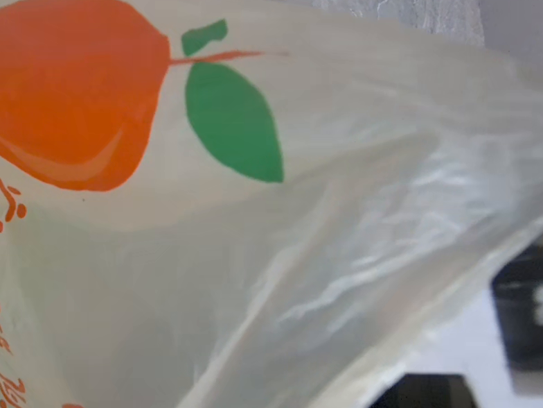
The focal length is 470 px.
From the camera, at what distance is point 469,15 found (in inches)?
29.34

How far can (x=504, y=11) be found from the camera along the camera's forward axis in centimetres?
78.6

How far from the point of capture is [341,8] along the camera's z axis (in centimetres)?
54.0

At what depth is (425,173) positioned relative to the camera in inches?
3.22
